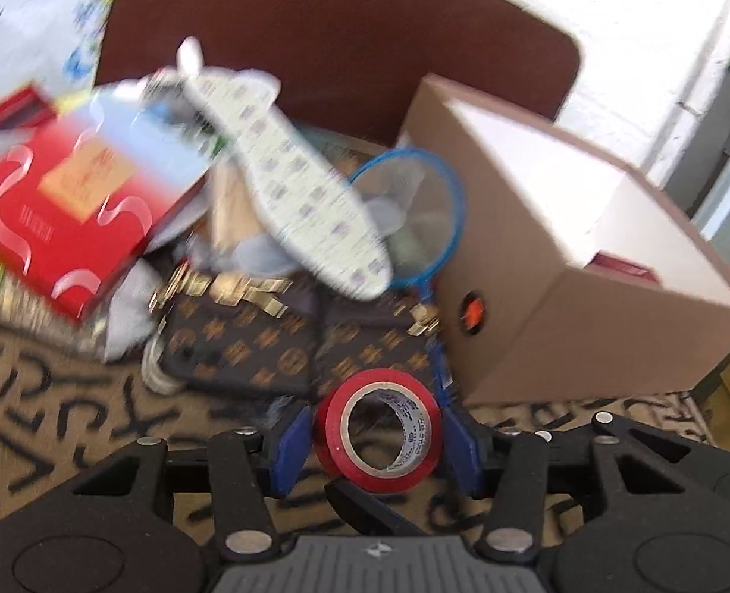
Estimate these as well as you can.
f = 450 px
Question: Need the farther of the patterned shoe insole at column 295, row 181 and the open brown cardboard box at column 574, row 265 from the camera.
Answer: patterned shoe insole

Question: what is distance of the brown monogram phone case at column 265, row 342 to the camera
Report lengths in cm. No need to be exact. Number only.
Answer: 21

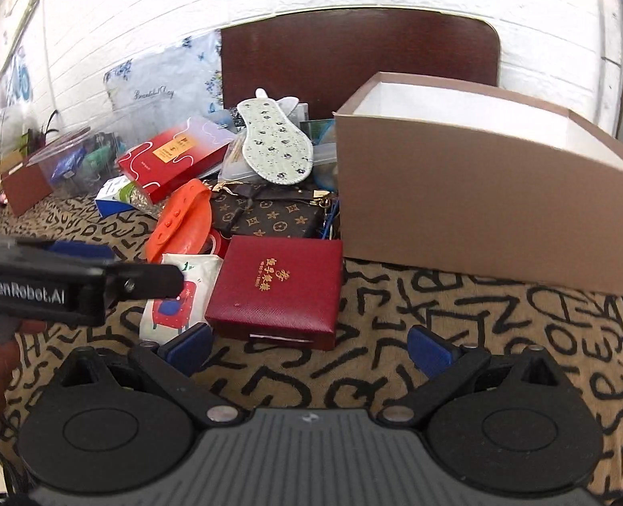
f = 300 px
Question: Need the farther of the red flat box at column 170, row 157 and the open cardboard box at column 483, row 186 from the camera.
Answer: red flat box

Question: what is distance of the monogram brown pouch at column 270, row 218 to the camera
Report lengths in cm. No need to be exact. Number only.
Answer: 25

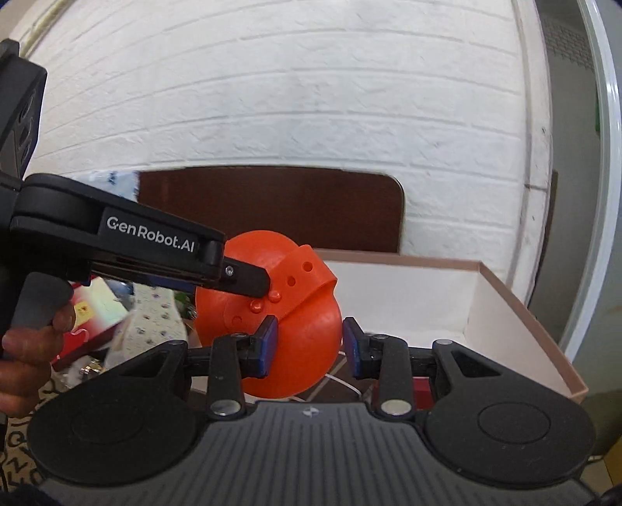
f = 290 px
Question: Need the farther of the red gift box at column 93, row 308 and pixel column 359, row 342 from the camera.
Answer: red gift box at column 93, row 308

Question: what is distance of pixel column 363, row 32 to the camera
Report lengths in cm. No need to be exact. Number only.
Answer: 35

